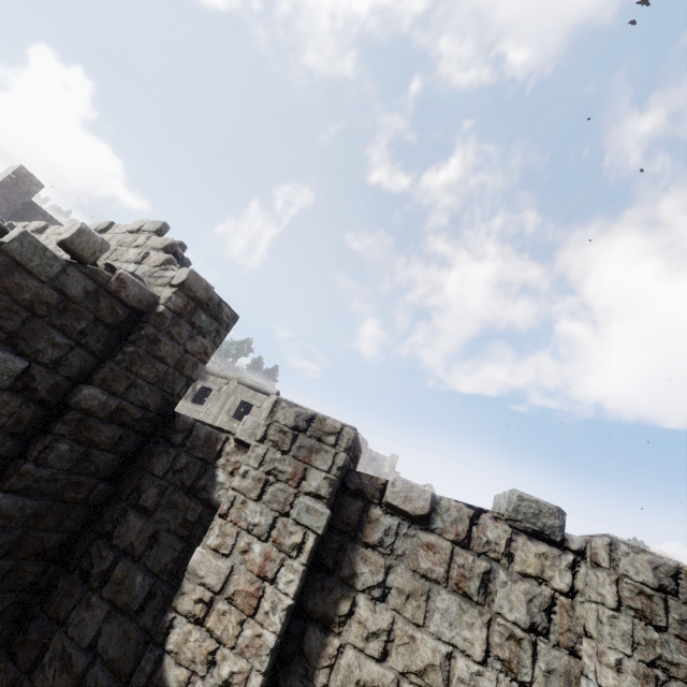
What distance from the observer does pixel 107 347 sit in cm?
493

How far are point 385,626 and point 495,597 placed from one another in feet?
4.20

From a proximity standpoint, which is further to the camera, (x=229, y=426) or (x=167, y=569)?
(x=229, y=426)

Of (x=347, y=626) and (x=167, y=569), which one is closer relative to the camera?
(x=347, y=626)

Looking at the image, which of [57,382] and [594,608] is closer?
[594,608]

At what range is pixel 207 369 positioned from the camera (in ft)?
56.6

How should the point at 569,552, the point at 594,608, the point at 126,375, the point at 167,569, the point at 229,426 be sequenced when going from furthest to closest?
1. the point at 229,426
2. the point at 126,375
3. the point at 167,569
4. the point at 569,552
5. the point at 594,608

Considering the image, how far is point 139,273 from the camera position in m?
6.70

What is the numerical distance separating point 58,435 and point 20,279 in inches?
76.6

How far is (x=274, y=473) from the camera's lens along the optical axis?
446 cm

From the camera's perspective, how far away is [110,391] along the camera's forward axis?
188 inches

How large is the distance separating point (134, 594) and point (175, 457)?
5.45ft

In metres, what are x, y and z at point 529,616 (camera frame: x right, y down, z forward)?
(2.04, 3.00, 3.77)

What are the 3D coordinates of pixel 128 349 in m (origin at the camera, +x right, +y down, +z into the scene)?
(-3.07, 0.08, 4.90)

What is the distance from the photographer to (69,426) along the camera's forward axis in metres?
4.43

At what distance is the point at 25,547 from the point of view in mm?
4234

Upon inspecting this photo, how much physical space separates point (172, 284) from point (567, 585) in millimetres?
6602

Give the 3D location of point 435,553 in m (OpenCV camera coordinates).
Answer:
(1.11, 2.54, 4.16)

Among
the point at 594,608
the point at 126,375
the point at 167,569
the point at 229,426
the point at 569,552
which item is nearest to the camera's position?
the point at 594,608

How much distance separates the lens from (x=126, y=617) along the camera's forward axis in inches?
165

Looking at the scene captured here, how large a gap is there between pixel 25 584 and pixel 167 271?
463 centimetres

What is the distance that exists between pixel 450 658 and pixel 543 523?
5.94 feet

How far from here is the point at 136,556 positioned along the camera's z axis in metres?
4.52
